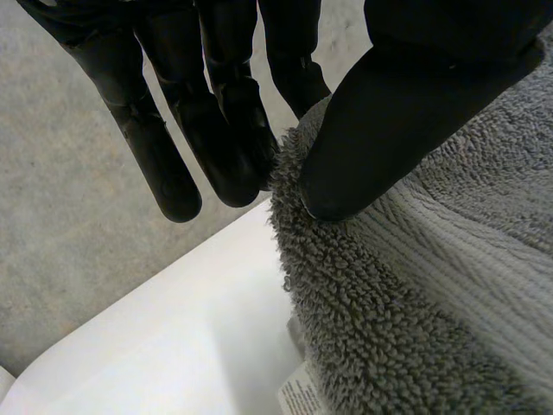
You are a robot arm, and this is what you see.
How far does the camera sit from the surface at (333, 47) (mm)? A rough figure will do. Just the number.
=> 548
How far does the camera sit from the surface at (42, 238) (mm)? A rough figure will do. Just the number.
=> 460
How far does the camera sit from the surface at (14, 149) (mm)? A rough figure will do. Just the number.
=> 428
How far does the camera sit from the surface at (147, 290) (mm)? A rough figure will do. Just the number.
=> 484
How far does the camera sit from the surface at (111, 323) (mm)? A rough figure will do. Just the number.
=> 454
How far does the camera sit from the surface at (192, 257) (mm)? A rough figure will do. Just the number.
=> 506
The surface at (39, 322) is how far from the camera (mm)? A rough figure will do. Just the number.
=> 480
